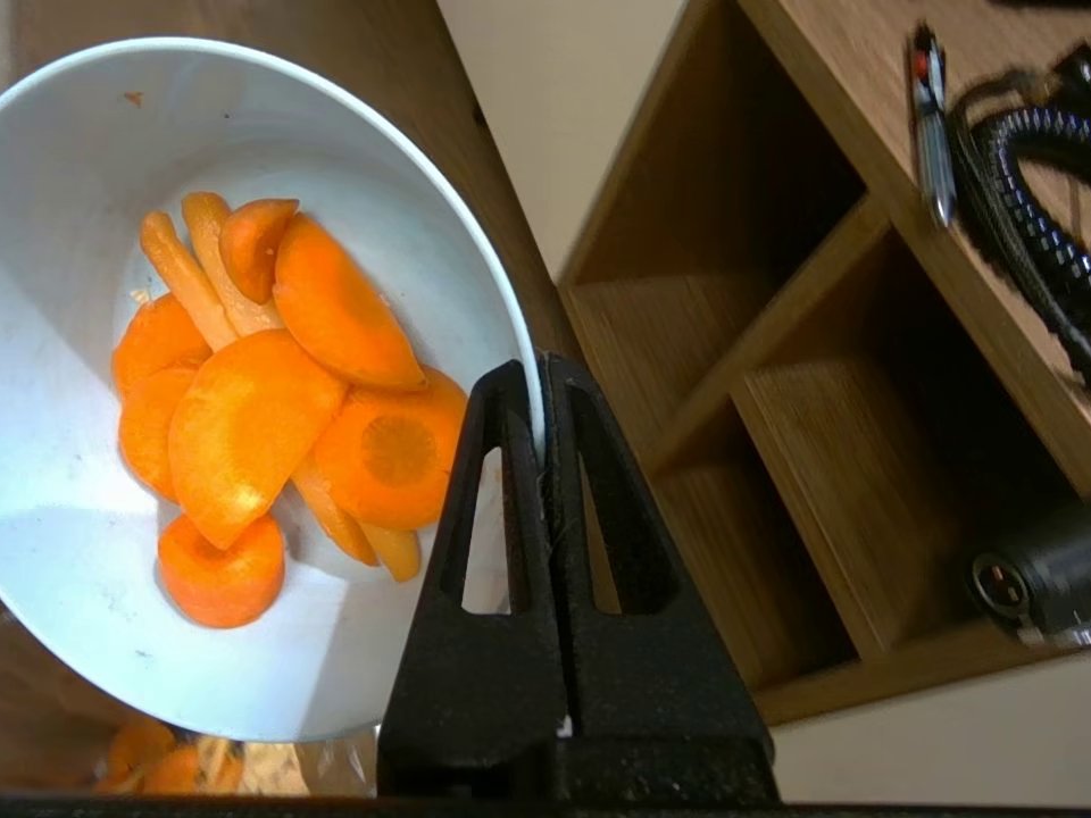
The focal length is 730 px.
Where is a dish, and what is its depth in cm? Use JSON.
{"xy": [28, 374], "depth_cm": 15.8}
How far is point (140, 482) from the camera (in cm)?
17.7
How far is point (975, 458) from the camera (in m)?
0.440
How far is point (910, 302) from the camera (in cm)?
40.5
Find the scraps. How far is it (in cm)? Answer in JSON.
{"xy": [280, 410], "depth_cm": 15.4}
